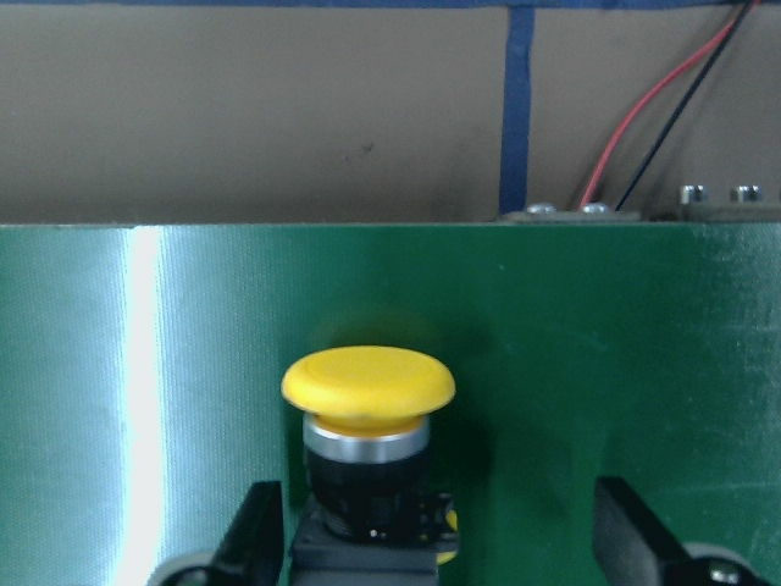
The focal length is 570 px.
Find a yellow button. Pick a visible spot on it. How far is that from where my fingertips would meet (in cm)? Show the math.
Where the fingertips would meet: pixel (434, 497), depth ~ 16.0 cm
Yellow button: pixel (356, 387), depth ~ 12.6 cm
Forward = object depth - fingertip depth = 12.6 - 16.0 = -3.4 cm
Right of the fingertips ~ -2.0 cm
Down from the fingertips ~ -3.7 cm
Total distance = sqrt(forward**2 + right**2 + down**2) = sqrt((-3.4)**2 + (-2.0)**2 + (-3.7)**2) = 5.4 cm
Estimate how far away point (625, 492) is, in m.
0.14
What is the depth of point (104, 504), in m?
0.16
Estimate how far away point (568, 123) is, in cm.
21.6
